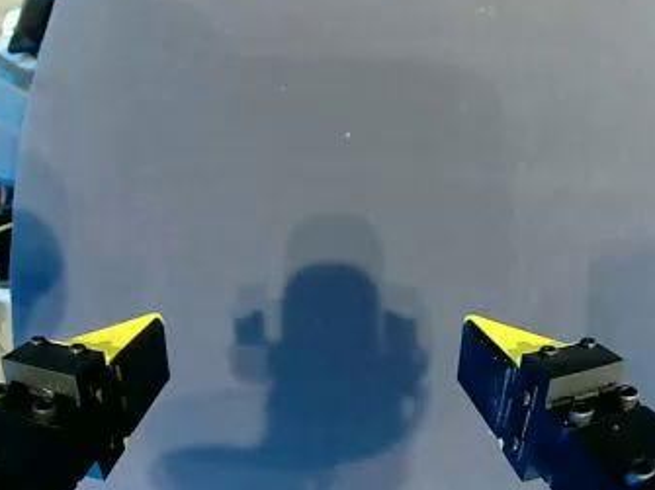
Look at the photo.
(1) What's the camera depth reading for the spot at (253,28)? Tell me briefly.
Solution: 29.6 centimeters from the camera.
(2) distance from camera to the spot at (399,123)? Tell me briefly.
Solution: Depth: 29.2 centimeters.
(3) How far away from the viewer does the spot at (315,326) sit? Tell me briefly.
Solution: 29.2 centimeters.
(4) In this picture, how far from the camera is the spot at (331,45)? Tell me briefly.
Solution: 29.4 centimeters from the camera.
(5) Tell me the distance from the camera to the spot at (262,297). Tell me briefly.
Solution: It's about 29.4 centimeters away.
(6) From the camera, how far is the spot at (538,10)? Tell me briefly.
Solution: Its depth is about 28.7 centimeters.
(7) How far are the spot at (262,297) and the spot at (399,123) from each other? Tell me briefly.
Solution: Looks like 16.2 centimeters.
